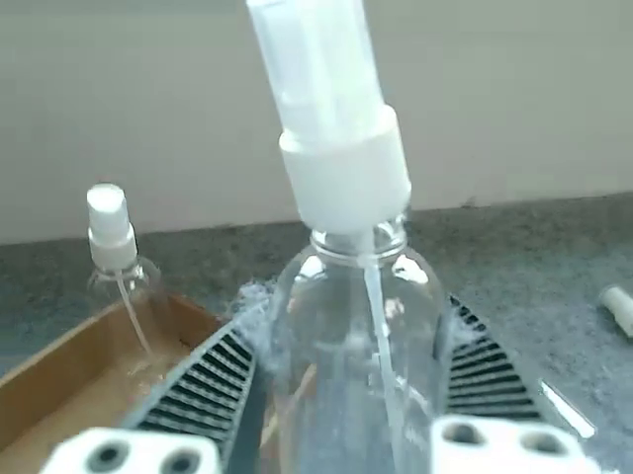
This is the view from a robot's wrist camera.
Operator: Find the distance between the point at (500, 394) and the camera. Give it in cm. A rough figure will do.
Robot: 9 cm.
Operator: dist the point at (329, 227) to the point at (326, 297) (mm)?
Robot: 18 mm.
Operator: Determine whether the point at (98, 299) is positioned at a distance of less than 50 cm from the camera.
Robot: Yes.
